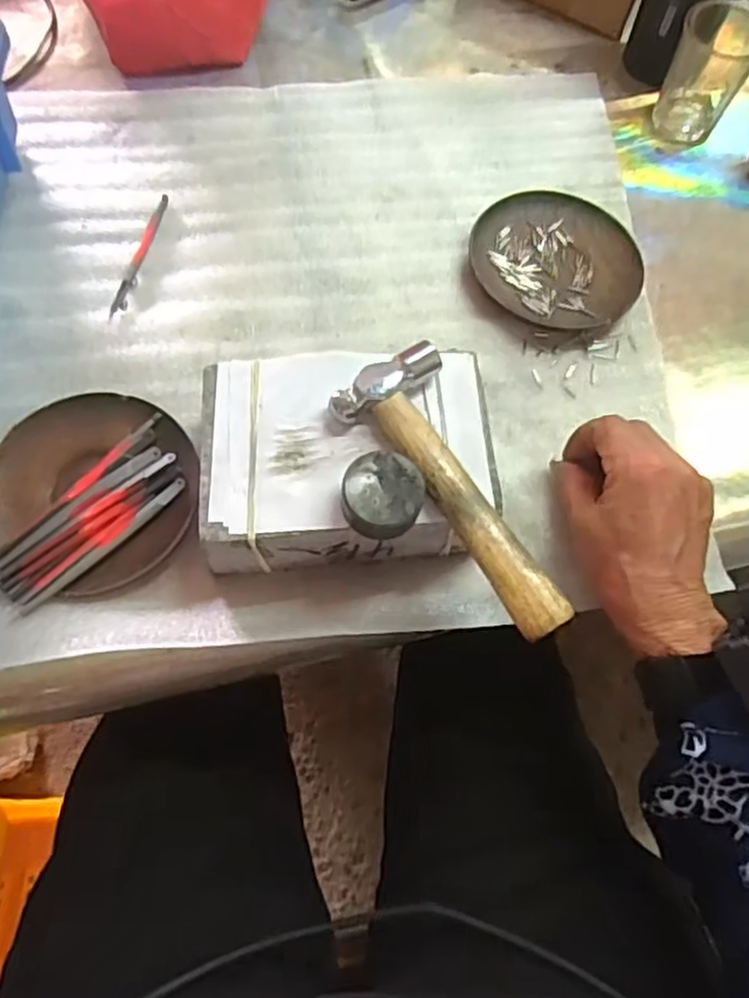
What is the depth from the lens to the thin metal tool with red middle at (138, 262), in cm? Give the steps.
Edges: (166, 194), (113, 317)
True size across the view: about 8.9 cm
Size in pixels = sqrt((166 - 113)^2 + (317 - 194)^2) = 134 px
Focal length: about 720 px
Distance from the camera = focal length * true size / size in pixels = 720 * 8.9 / 134 = 47.8 cm
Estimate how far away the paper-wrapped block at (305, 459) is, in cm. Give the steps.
Edges: (200, 477), (498, 477)
True size across the view: about 15.7 cm
Size in pixels = 498 - 200 = 298 px
Distance from the camera = focal length * true size / size in pixels = 720 * 15.7 / 298 = 37.9 cm
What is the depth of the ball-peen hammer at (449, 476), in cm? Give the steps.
Edges: (382, 361), (530, 641)
True size across the view: about 14.8 cm
Size in pixels = sqrt((530 - 382)^2 + (641 - 361)^2) = 317 px
Distance from the camera = focal length * true size / size in pixels = 720 * 14.8 / 317 = 33.6 cm
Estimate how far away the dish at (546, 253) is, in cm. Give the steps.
Edges: (468, 263), (643, 263)
True size across the view: about 12.0 cm
Size in pixels = 643 - 468 = 175 px
Distance from the camera = focal length * true size / size in pixels = 720 * 12.0 / 175 = 49.4 cm
